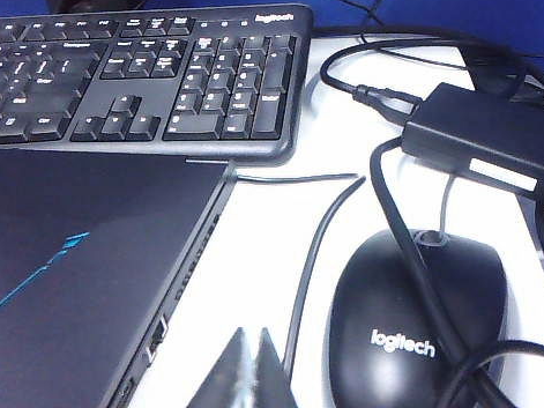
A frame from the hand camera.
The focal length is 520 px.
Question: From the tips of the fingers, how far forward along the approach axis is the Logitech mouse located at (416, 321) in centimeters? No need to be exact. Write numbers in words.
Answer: five centimetres

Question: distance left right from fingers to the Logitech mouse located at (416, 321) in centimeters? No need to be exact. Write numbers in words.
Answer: right by five centimetres

